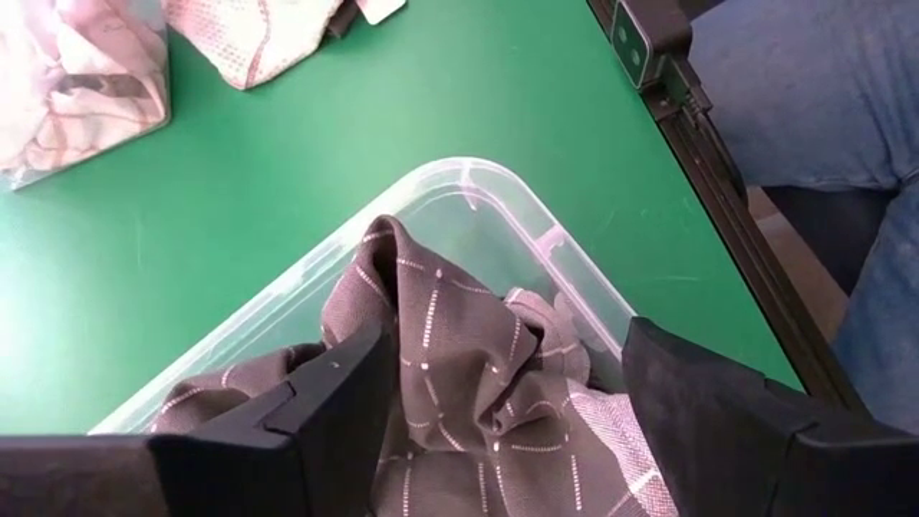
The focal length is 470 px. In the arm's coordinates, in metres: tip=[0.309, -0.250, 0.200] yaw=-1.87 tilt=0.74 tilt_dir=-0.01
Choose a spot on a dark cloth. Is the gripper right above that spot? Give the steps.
Dark cloth: at (474, 375)
Spot straight below the gripper: (537, 376)
Error right in the image ≈ -0.022 m
Error up in the image ≈ 0.000 m
Image right, in the arm's axes = (cos(yaw), sin(yaw)) = (cos(-1.87), sin(-1.87)) = (-0.295, -0.956)
Image up, in the arm's axes = (-sin(yaw), cos(yaw)) = (0.956, -0.295)
Move = error right × image right + error up × image up = -0.022 × (-0.295, -0.956) + 0.000 × (0.956, -0.295) = (0.006, 0.021) m
New position = tip + move = (0.309, -0.250) + (0.006, 0.021) = (0.315, -0.229) m
Distance to move = √(0.006² + 0.021²) = 0.022 m
Lined up (within 0.02 m)? 0.022 ≥ 0.02, so no
